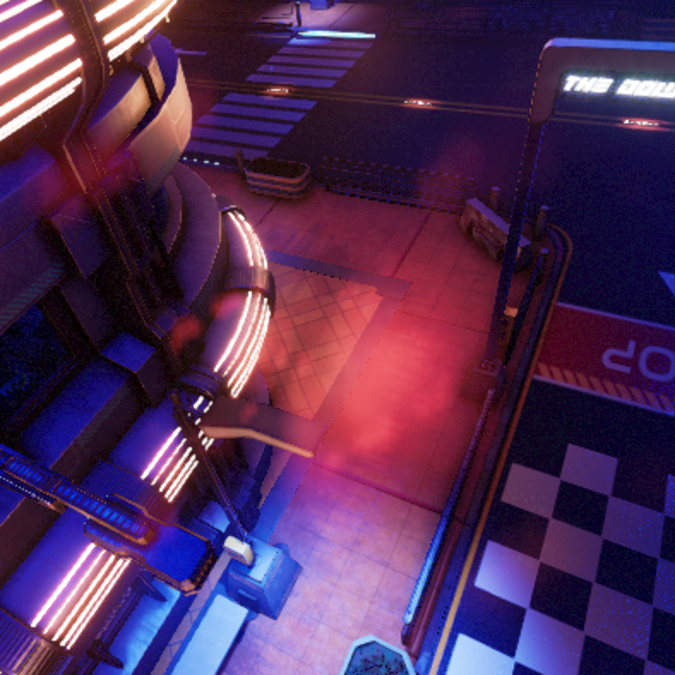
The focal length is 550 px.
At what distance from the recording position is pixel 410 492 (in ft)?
36.4

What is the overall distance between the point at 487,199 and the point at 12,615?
54.9 ft

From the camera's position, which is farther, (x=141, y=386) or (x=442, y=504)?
(x=442, y=504)

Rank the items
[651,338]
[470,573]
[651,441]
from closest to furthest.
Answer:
[470,573] → [651,441] → [651,338]

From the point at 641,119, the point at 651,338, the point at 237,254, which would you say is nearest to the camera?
the point at 237,254

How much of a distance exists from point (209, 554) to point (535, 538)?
9344 millimetres

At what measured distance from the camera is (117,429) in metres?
6.65

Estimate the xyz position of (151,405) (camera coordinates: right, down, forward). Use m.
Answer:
(-2.48, 0.91, 7.03)

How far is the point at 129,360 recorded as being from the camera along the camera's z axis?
6.61 meters

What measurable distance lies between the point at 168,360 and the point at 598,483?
889cm

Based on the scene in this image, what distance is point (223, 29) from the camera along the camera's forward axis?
31.4 metres

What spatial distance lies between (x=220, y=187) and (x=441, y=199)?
25.3ft

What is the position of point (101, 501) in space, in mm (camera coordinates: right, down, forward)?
(-1279, 889, 2827)

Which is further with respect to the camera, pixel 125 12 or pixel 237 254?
pixel 237 254

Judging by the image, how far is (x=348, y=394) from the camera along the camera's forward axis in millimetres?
12863

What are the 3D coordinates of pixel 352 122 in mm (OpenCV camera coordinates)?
(478, -8514, 22419)

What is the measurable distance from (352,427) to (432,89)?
56.2 feet

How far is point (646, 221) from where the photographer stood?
16670mm

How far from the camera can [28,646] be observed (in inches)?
199

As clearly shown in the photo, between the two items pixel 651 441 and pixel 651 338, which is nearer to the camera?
pixel 651 441

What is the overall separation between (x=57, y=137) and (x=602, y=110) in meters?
21.4

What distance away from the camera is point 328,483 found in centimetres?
1133

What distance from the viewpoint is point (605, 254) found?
15.8 m
